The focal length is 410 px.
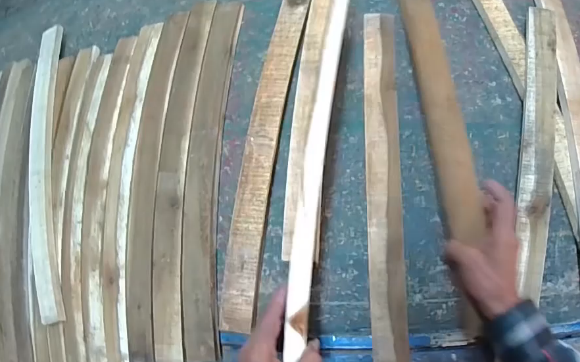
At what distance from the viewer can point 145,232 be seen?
0.554 m

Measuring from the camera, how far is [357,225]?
20.68 inches

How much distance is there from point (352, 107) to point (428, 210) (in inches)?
7.20

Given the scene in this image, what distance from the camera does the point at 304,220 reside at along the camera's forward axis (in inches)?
16.74

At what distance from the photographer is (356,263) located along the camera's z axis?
1.687 ft

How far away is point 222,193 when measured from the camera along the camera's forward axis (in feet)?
1.886

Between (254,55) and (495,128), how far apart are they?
38.3 centimetres

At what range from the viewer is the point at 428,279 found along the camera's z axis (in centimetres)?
49.1

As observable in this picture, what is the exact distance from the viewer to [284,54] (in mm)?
588

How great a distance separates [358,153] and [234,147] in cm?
17.8

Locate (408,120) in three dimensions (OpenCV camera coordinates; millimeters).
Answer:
(162, -86, 546)

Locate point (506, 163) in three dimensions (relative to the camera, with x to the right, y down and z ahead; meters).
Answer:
(0.299, -0.028, 0.510)

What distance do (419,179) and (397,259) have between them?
0.383ft

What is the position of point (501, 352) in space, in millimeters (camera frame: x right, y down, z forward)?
(215, 184, 357)

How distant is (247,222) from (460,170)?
28.2 centimetres

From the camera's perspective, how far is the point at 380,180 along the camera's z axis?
516mm

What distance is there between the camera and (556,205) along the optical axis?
18.78 inches

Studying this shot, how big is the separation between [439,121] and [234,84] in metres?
0.313
